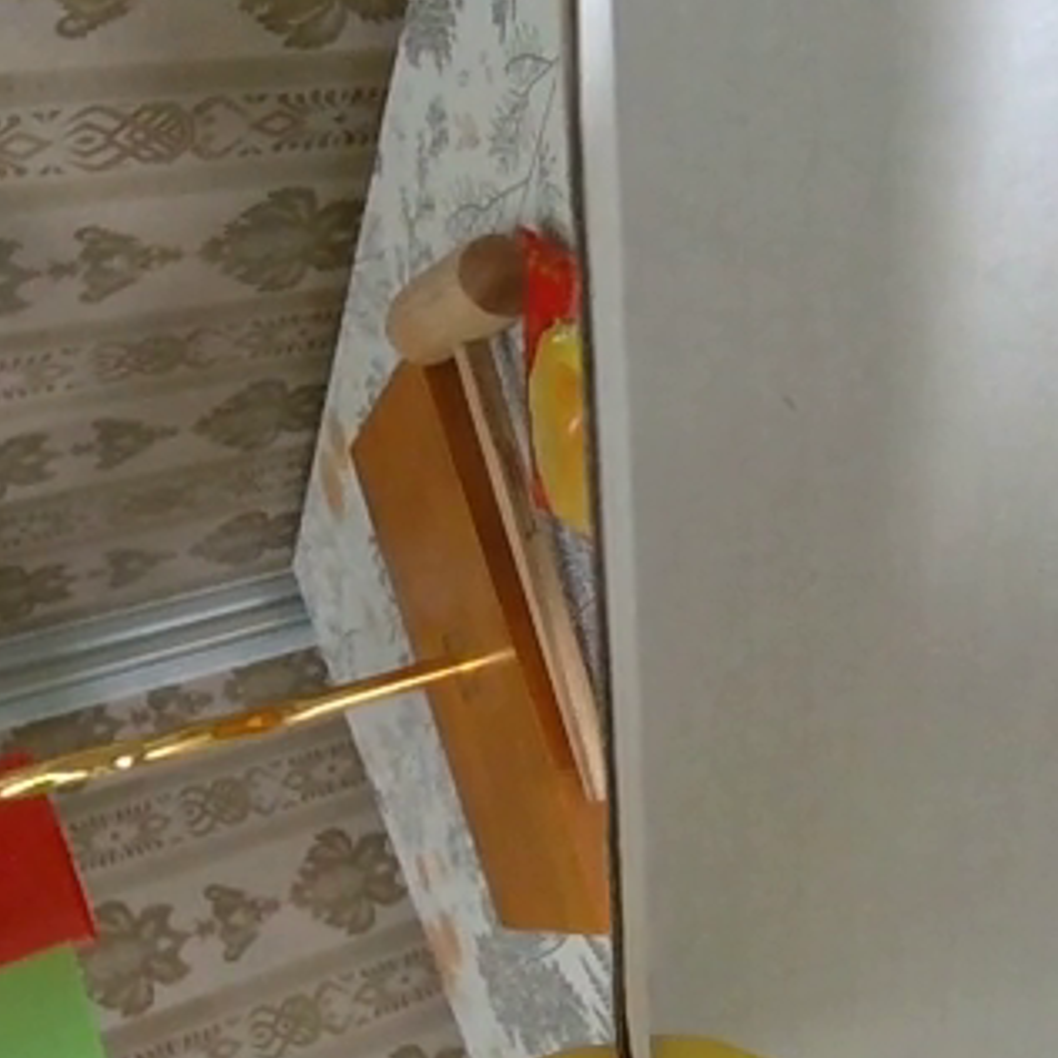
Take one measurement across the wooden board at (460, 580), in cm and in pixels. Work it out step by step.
Actual size: about 20.7 cm
Edges: (395, 376), (572, 927)
Size in pixels = sqrt((572 - 395)^2 + (927 - 376)^2) = 579 px
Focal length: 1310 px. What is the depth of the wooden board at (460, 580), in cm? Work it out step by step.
Depth = focal length * actual size / size in pixels = 1310 * 20.7 / 579 = 46.8 cm
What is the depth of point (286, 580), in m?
0.851
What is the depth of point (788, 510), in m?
0.128
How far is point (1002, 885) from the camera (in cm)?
14.0
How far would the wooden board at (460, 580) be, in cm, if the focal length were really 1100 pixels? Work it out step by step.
Depth = focal length * actual size / size in pixels = 1100 * 20.7 / 579 = 39.3 cm
